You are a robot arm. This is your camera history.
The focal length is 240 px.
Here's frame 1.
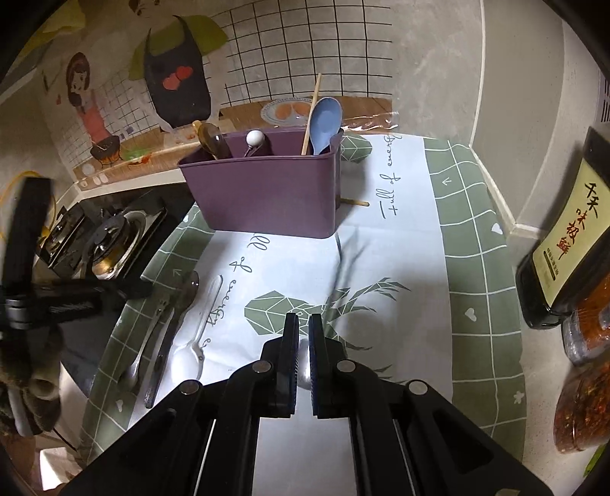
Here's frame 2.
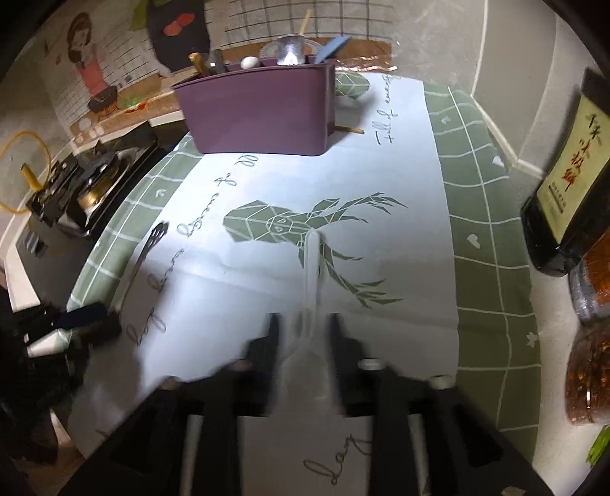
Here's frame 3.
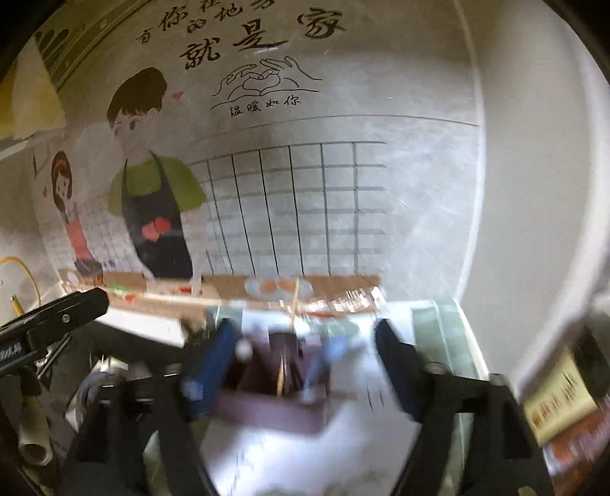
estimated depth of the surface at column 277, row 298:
0.397 metres
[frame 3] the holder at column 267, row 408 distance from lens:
0.204 metres
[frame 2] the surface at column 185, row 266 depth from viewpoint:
0.185 metres
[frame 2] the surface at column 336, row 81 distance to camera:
0.284 metres
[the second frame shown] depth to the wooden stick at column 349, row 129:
0.269 metres
